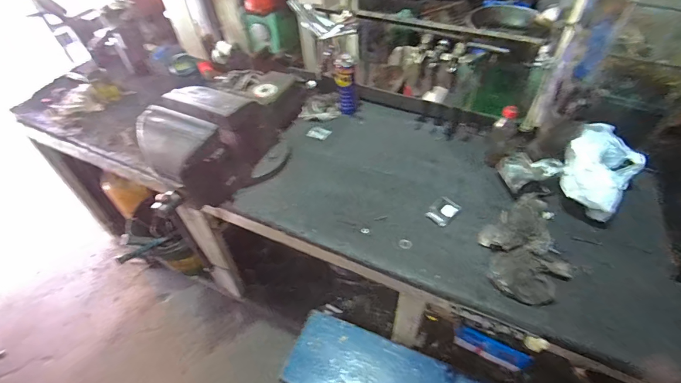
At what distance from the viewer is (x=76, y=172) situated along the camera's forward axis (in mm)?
1580

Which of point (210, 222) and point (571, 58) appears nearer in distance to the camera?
point (210, 222)

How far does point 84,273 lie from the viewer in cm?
189.0

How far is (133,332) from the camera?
1.65 metres

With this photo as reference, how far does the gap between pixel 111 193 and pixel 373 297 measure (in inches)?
48.82

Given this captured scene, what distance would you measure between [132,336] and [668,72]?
2.12m

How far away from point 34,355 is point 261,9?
1.80m

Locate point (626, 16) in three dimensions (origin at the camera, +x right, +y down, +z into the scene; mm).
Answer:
(658, -403, 816)

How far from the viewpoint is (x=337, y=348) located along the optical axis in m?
1.09

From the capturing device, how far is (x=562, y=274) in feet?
2.61

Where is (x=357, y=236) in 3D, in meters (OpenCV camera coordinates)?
(0.045, 0.116, 0.933)

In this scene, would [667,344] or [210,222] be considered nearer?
[667,344]

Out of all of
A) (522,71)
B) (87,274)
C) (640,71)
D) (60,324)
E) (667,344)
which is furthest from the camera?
(87,274)

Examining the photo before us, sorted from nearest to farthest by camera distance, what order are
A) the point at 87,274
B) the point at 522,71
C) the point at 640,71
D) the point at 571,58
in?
1. the point at 640,71
2. the point at 522,71
3. the point at 571,58
4. the point at 87,274

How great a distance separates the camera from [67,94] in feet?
4.58

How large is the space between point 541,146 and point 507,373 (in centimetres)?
72.7

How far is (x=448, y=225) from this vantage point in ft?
3.00

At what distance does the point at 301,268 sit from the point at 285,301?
0.15 metres

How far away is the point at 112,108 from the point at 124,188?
0.35 metres

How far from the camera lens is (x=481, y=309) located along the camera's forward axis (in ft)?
2.55

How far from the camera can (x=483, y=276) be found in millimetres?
823

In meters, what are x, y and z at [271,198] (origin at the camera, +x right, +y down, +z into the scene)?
(-0.191, 0.020, 1.001)

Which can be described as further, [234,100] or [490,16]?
[490,16]
